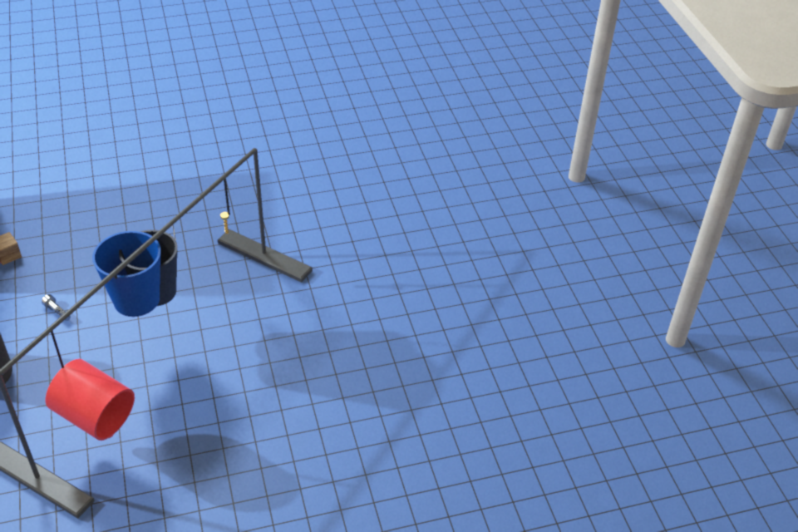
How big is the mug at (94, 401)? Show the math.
Real size ≈ 10.6 cm
Edges: (55, 376), (125, 421)
Size in the image = √((125 − 55)² + (421 − 376)²) = 83 px
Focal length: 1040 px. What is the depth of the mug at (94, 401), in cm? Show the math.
Depth = focal length × real size ÷ size in the image = 1040 × 10.6 ÷ 83 = 132.8 cm
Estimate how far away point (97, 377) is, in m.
1.270
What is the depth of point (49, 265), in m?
1.596
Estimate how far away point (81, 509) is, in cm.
128.4
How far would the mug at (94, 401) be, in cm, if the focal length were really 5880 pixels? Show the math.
Depth = focal length × real size ÷ size in the image = 5880 × 10.6 ÷ 83 = 750.9 cm
